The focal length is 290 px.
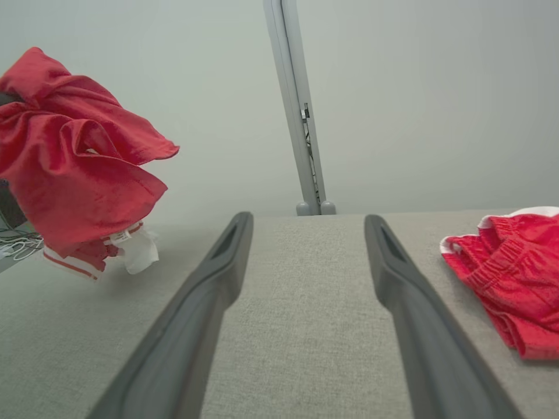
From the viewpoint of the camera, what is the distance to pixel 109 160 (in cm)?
30.3

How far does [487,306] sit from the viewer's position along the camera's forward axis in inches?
8.41

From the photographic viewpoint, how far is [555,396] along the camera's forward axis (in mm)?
157

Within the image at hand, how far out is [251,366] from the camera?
23.4 cm

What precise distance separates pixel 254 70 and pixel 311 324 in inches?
23.63

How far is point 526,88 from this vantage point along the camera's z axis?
19.43 inches

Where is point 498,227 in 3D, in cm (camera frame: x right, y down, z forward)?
(20.0, 1.7, 23.9)

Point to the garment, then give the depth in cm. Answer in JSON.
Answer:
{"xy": [69, 156], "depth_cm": 28.5}

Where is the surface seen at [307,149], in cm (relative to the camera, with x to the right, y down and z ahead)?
(7.2, -15.4, 72.2)

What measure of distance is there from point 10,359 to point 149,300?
148 mm

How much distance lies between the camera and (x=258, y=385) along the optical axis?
0.22 m

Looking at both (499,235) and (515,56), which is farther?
(515,56)

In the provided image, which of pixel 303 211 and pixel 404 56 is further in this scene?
pixel 303 211

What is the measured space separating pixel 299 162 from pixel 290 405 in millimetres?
604

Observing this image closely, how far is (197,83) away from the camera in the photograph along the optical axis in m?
0.73

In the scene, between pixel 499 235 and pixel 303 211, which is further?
pixel 303 211

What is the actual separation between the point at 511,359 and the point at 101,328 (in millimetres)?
382

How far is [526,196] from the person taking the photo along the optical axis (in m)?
0.58
